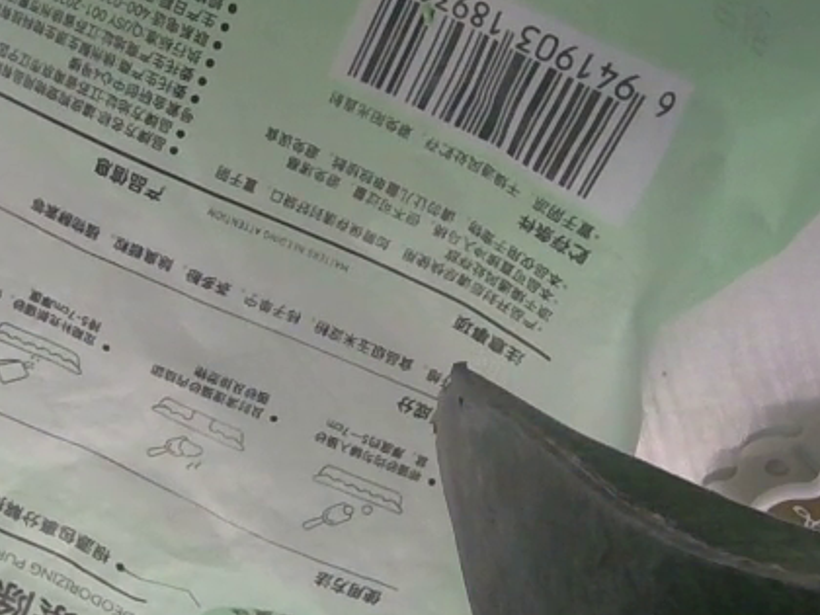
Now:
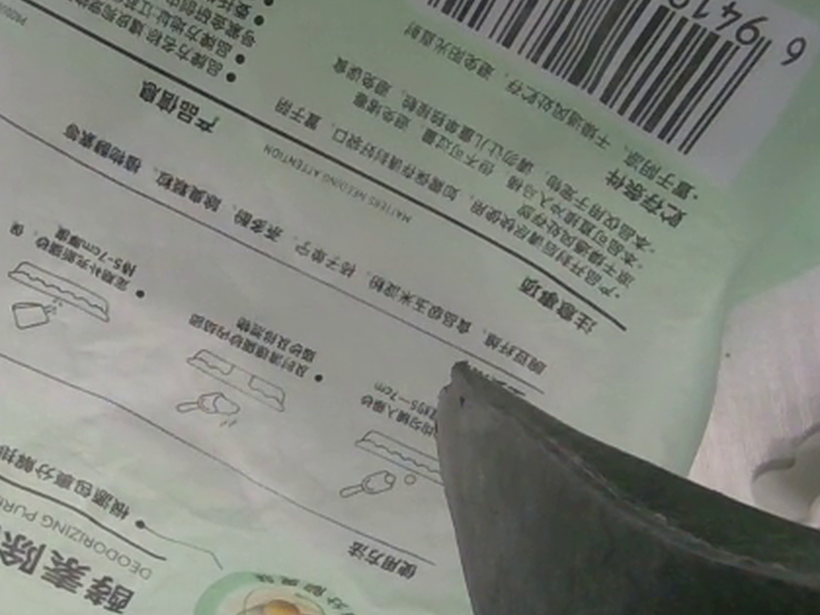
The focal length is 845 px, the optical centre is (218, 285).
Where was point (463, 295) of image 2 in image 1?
[403, 335]
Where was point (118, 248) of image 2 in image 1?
[84, 307]
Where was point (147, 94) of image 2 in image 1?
[101, 169]
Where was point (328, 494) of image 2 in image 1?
[292, 528]
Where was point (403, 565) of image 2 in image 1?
[367, 592]
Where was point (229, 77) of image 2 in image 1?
[172, 150]
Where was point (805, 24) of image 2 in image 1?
[672, 79]
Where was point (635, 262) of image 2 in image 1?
[551, 297]
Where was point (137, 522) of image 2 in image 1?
[117, 565]
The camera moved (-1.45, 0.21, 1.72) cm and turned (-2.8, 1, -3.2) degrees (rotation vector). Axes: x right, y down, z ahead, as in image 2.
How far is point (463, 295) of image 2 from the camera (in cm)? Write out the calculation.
Same point in image 1: (403, 335)
Lens distortion: small
Corrected for the turn = (403, 335) rotated by (2.8, -1, 3.2) degrees = (385, 303)
Parallax in x = 385 - 463 = -78 px
Pixels from centre = 385 - 218 = 167 px
Depth = (focal length * move right - pixels from centre * move ahead) / parallax = (845 * (-1.45) - 167 * 1.72) / (-78) = (-1225.25 - 287.24) / (-78) = -1512.49 / (-78) = 19.4 cm
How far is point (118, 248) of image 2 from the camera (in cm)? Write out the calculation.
Same point in image 1: (84, 307)
Lens distortion: small
Corrected for the turn = (84, 307) rotated by (2.8, -1, 3.2) degrees = (69, 258)
Parallax in x = 69 - 118 = -49 px
Pixels from centre = 69 - 218 = -149 px
Depth = (focal length * move right - pixels from centre * move ahead) / parallax = (845 * (-1.45) - (-149) * 1.72) / (-49) = (-1225.25 - (-256.28)) / (-49) = -968.97 / (-49) = 19.8 cm
